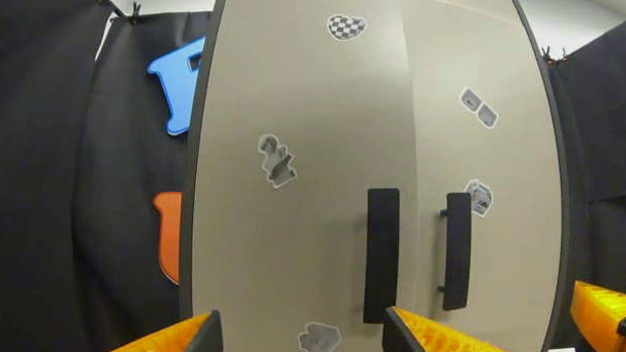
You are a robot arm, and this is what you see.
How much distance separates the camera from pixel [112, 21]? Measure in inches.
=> approximately 36.2 inches
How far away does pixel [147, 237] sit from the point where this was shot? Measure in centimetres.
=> approximately 84.5 centimetres
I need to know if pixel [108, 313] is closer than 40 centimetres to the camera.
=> no
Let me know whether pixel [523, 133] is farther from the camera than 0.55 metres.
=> no
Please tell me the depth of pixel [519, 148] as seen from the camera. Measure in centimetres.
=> approximately 35.9 centimetres
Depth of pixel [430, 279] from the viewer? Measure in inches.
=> approximately 12.6 inches
